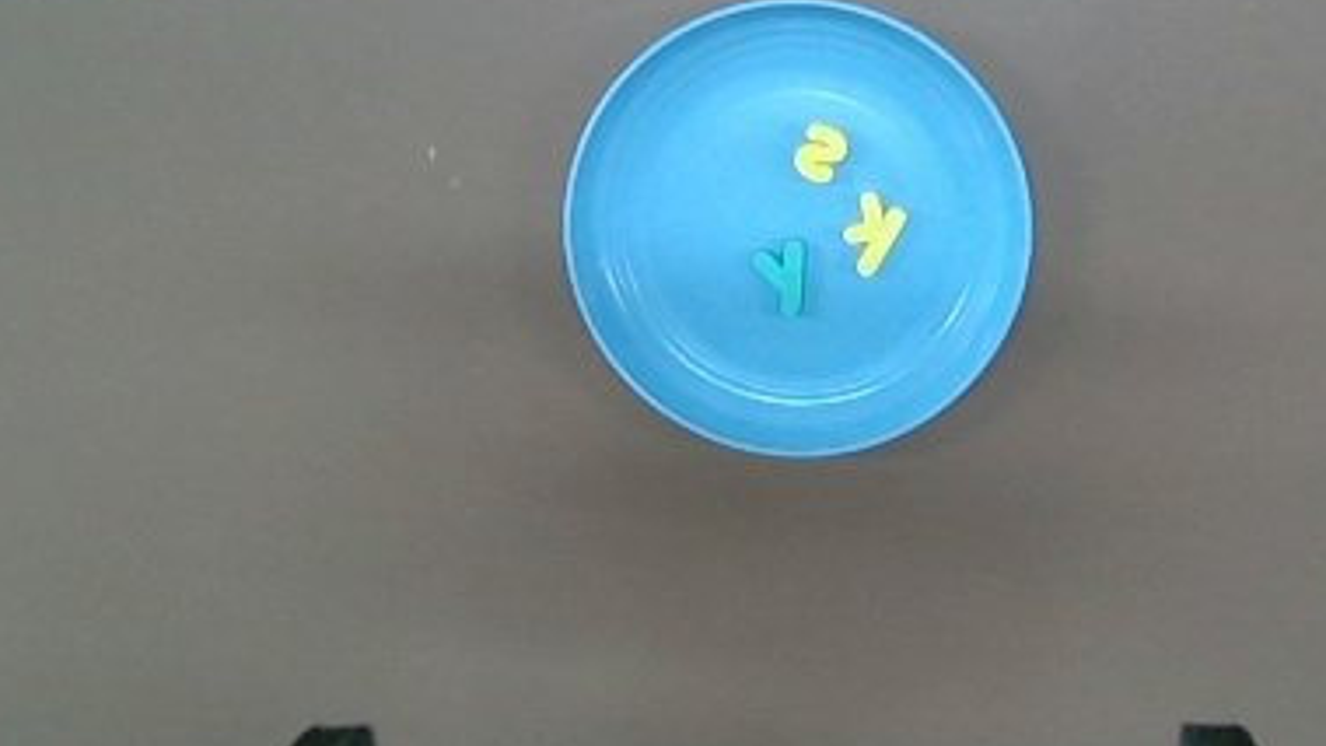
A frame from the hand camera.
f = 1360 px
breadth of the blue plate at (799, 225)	8 inches
